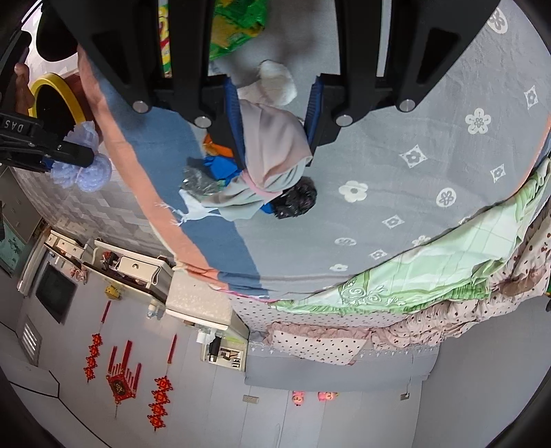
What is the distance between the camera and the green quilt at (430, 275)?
0.488 meters
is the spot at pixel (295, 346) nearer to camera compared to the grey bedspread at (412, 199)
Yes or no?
no
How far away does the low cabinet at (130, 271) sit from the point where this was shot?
1.784 meters
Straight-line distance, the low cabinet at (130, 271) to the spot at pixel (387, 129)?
2.395 meters
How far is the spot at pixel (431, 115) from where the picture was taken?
0.196 meters
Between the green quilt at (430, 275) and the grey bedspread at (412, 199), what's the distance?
0.351 meters
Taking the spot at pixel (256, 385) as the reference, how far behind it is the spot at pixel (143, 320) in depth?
0.494 meters
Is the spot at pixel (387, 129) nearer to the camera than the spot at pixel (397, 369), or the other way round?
the spot at pixel (387, 129)
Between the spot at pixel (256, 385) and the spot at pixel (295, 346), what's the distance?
0.788 meters
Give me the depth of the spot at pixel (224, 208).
0.137 meters
